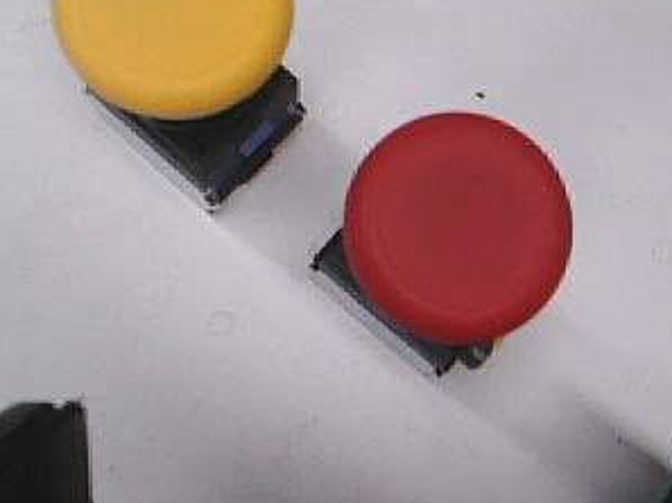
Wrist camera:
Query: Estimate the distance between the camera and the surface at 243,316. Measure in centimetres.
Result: 25.2 cm
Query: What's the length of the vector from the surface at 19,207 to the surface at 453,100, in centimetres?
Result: 10.0 cm
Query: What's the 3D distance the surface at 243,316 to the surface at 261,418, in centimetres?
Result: 2.3 cm
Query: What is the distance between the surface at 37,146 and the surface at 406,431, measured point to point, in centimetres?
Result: 10.3 cm
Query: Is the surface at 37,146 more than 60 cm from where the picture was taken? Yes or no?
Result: No
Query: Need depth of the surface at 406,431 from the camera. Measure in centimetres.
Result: 24.9 cm
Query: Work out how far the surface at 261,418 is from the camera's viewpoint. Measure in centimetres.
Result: 24.8 cm
